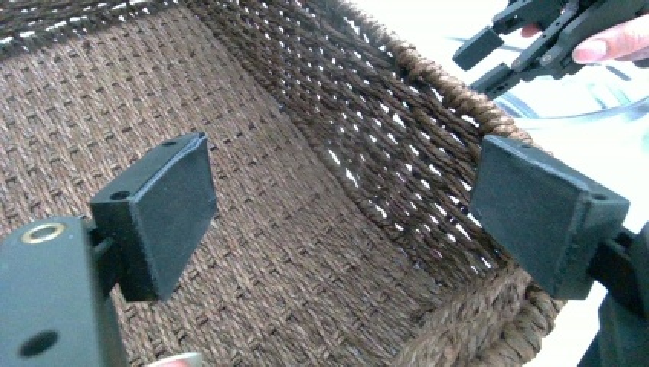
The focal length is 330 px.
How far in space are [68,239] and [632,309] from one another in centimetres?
10.5

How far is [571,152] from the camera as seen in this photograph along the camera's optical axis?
11.60 inches

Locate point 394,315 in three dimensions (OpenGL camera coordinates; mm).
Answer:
(42, -79, -198)

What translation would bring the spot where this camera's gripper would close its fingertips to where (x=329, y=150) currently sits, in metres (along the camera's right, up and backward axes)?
(-0.001, 0.020, -0.139)

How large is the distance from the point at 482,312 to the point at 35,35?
1.256 ft

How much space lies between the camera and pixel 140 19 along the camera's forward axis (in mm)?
311

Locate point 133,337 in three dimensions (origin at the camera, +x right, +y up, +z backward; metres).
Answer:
(-0.102, -0.082, -0.176)

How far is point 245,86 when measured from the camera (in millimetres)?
282

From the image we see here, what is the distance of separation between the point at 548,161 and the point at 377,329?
5.81 inches

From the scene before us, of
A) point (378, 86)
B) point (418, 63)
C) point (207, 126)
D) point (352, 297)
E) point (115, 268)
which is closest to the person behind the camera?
point (115, 268)

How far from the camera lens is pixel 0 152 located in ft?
0.737

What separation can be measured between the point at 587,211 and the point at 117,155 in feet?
0.859

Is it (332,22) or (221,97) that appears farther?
(221,97)

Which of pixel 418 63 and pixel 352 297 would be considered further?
pixel 352 297

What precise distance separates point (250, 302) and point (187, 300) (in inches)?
1.39

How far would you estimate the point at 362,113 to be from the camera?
193 mm

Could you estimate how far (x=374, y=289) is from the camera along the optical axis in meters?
0.205

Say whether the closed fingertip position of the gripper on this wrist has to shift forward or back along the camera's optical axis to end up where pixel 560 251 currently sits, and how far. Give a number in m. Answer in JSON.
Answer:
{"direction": "back", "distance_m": 0.036}

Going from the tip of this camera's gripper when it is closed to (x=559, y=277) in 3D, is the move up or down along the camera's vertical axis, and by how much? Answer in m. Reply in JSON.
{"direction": "down", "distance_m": 0.025}

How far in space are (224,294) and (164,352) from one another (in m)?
0.041

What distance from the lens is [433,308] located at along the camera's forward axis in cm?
20.1

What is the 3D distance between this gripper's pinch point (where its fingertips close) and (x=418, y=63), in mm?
69

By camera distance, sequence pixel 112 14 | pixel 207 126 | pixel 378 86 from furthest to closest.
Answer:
1. pixel 112 14
2. pixel 207 126
3. pixel 378 86

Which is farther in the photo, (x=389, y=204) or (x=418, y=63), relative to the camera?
(x=389, y=204)

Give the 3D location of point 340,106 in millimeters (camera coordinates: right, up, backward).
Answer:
(10, 48, -206)

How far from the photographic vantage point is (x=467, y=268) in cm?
18.0

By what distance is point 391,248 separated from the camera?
0.725ft
